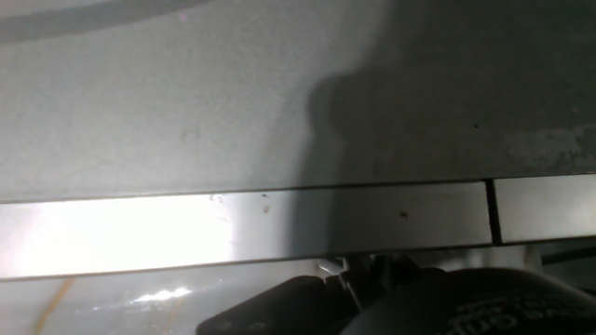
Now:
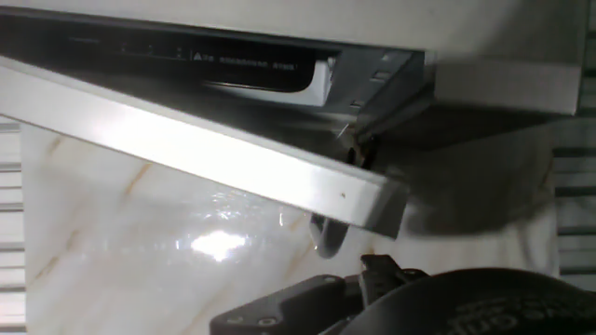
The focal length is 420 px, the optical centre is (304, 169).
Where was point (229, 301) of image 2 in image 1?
out of view
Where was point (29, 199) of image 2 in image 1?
out of view
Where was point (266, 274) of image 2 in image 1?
out of view
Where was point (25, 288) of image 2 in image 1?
out of view
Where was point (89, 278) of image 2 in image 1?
out of view
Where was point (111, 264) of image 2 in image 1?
out of view
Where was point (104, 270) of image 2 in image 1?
out of view
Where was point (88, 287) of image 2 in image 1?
out of view
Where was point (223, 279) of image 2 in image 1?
out of view
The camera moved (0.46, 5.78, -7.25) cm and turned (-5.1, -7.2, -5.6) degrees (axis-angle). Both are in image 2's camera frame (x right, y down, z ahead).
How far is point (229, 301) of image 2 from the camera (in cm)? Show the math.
Match in image 1: out of view, so can't triangulate
Depth by eye ~ 47.7 cm
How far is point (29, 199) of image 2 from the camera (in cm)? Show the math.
Match in image 1: out of view, so can't triangulate
Depth by eye ~ 47.4 cm
